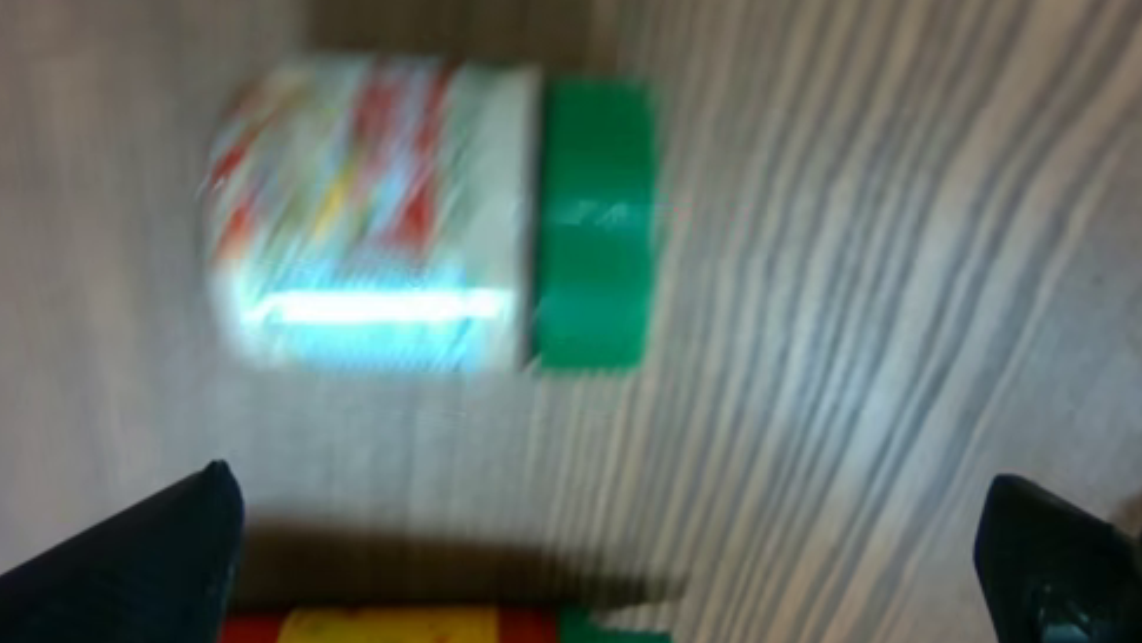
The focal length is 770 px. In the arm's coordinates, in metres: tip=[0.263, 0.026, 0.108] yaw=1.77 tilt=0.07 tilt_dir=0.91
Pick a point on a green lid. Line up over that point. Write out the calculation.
Green lid: at (599, 116)
Where the gripper would land: (596, 262)
Gap right in the image ≈ 0.001 m
Gap up in the image ≈ 0.021 m
Image right, in the arm's axes = (cos(yaw), sin(yaw)) = (cos(1.77), sin(1.77)) = (-0.198, 0.980)
Image up, in the arm's axes = (-sin(yaw), cos(yaw)) = (-0.980, -0.198)
Move = gap right · image right + gap up · image up = 0.001 · (-0.198, 0.980) + 0.021 · (-0.980, -0.198) = (-0.021, -0.003) m
New position = tip + move = (0.263, 0.026) + (-0.021, -0.003) = (0.242, 0.023) m
Length of the move = √((-0.021)² + (-0.003)²) = 0.021 m
Lined up before the move (within 0.02 m)? 0.021 ≥ 0.02, so no
